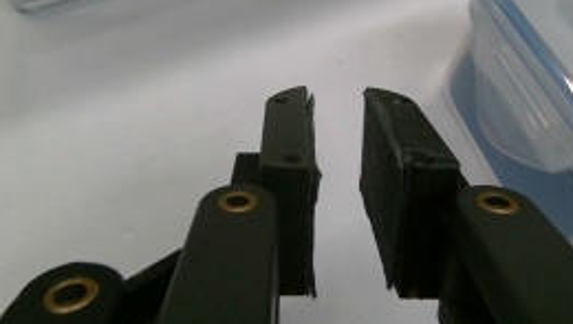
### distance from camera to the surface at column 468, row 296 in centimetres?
6.9 centimeters

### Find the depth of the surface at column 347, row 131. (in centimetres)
17.1 centimeters

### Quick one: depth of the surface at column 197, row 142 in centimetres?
16.1 centimeters

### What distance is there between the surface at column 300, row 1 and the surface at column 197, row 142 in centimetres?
8.4 centimeters

